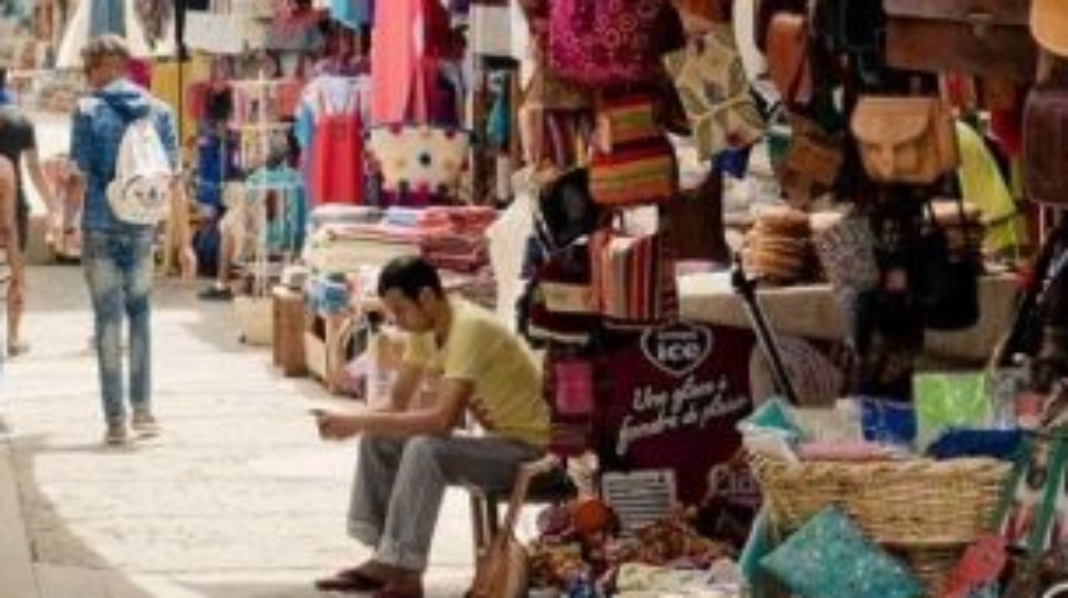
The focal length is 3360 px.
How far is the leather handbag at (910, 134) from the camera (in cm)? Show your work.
Endpoints: (851, 138), (954, 138)
Physical size ≈ 23.0 cm
Apparent size = 954 - 851 = 103 px
Distance from the camera = focal length * physical size / apparent size = 3360 * 23.0 / 103 = 750.3 cm
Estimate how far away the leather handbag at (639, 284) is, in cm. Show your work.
Endpoints: (633, 234), (633, 325)
Physical size ≈ 27.7 cm
Apparent size = 325 - 234 = 91 px
Distance from the camera = focal length * physical size / apparent size = 3360 * 27.7 / 91 = 1022.8 cm
